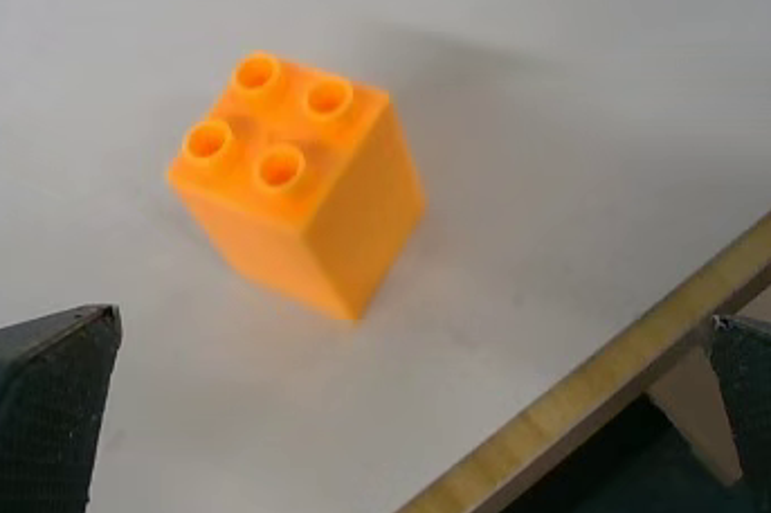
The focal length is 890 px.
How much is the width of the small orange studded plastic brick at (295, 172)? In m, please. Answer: 0.048m
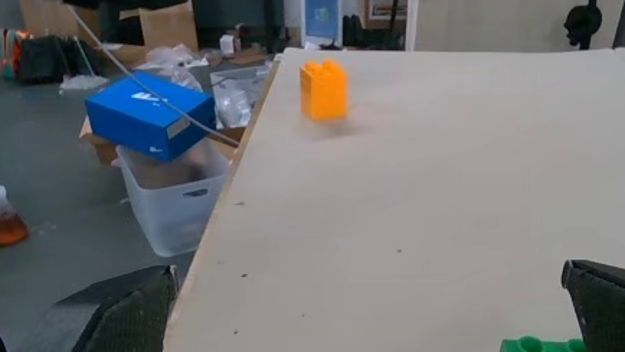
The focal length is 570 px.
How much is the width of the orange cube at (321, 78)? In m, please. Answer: 0.037m
